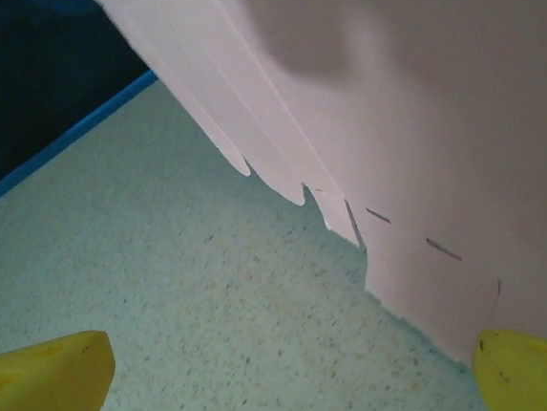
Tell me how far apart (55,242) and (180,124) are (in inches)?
8.93

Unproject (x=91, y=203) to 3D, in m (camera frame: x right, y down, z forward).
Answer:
(-0.244, -0.003, 0.506)

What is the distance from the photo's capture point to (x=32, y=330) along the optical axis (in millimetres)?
398

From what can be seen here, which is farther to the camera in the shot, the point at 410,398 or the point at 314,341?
the point at 314,341

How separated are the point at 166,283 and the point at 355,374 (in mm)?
202

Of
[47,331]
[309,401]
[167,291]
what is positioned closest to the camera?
[309,401]

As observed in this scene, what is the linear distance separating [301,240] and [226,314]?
0.092 meters

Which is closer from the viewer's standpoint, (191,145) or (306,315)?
(306,315)

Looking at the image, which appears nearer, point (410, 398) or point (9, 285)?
point (410, 398)

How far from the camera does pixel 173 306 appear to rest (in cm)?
34.8

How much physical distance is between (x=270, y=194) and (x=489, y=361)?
0.313 m

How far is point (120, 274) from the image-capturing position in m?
0.400

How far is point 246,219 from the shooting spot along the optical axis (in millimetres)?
382

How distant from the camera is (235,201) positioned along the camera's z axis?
1.328 ft

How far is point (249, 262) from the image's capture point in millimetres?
347

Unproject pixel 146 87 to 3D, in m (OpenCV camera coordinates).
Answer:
(-0.228, -0.212, 0.680)

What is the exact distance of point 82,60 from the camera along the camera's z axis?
661 millimetres

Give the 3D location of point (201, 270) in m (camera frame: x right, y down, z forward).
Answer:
(-0.069, 0.062, 0.363)

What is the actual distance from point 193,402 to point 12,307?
283mm

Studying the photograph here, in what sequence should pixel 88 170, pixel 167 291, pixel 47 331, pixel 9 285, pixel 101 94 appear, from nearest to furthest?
1. pixel 167 291
2. pixel 47 331
3. pixel 9 285
4. pixel 88 170
5. pixel 101 94

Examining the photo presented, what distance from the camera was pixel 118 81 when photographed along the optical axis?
709mm

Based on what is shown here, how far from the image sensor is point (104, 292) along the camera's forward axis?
0.393 metres
